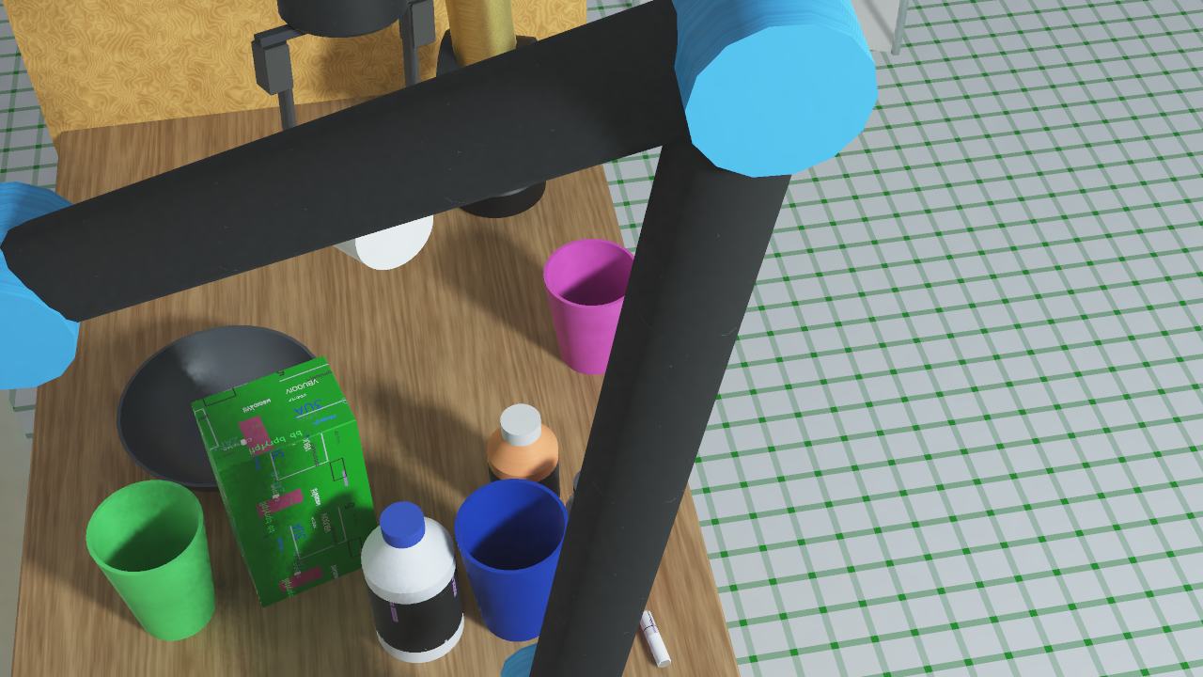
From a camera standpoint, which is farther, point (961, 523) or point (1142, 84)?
point (1142, 84)

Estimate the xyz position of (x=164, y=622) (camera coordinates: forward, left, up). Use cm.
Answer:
(108.8, 31.8, -20.7)

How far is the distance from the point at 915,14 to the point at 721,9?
267.3 centimetres

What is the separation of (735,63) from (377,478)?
0.780m

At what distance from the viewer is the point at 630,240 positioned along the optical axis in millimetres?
2616

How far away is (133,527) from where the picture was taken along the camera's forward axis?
3.598ft

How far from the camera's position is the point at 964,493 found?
2255 millimetres

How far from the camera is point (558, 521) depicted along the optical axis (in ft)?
3.512

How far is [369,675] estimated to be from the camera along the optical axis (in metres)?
1.095

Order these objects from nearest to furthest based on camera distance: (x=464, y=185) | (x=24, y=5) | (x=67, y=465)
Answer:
(x=464, y=185) < (x=67, y=465) < (x=24, y=5)

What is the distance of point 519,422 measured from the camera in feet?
3.640

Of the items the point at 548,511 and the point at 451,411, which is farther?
the point at 451,411

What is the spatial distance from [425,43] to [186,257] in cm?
36.4

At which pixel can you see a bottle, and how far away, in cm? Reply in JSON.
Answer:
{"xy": [413, 585], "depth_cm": 103.0}

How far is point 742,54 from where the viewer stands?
1.614ft

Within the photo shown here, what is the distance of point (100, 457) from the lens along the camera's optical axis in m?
1.228

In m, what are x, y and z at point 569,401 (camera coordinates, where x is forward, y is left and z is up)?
(1.266, 0.027, -0.053)

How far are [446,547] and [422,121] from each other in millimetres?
531
